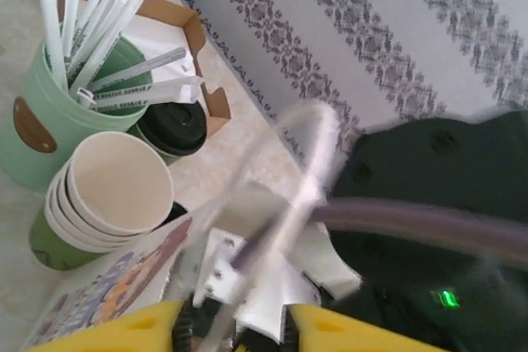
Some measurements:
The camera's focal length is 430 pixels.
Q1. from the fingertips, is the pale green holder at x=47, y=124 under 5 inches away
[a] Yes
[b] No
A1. b

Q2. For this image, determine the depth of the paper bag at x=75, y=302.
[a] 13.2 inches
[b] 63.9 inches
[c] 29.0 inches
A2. a

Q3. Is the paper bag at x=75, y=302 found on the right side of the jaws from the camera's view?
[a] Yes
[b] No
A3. b

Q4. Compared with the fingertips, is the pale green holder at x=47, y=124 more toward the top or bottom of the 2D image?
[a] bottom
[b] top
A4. b

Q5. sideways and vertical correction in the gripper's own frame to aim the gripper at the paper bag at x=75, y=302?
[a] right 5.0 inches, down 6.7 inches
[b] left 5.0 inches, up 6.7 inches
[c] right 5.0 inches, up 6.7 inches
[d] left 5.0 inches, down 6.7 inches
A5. d

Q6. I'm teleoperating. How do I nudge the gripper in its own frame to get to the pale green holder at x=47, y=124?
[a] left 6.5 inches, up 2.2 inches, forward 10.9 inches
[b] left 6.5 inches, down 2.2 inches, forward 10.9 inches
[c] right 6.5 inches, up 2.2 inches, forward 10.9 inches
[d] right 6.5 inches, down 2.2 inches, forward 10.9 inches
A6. b

